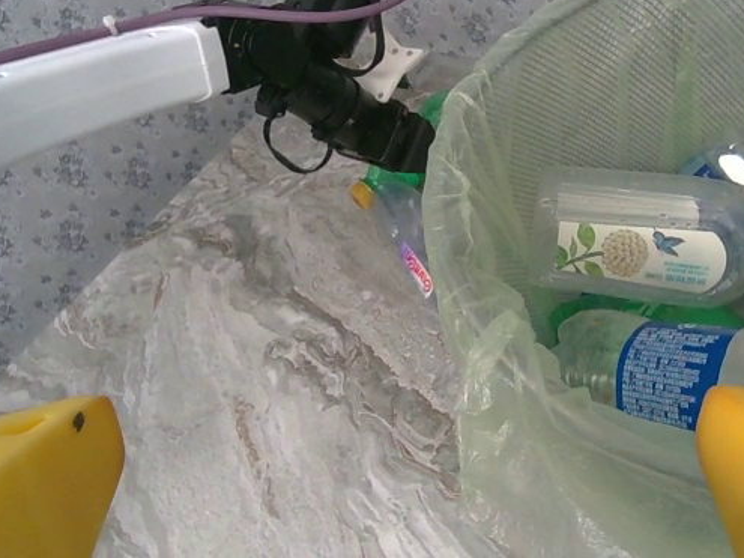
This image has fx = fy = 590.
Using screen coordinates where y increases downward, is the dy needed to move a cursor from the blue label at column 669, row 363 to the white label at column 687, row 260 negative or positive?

negative

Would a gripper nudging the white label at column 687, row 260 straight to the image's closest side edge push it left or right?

right

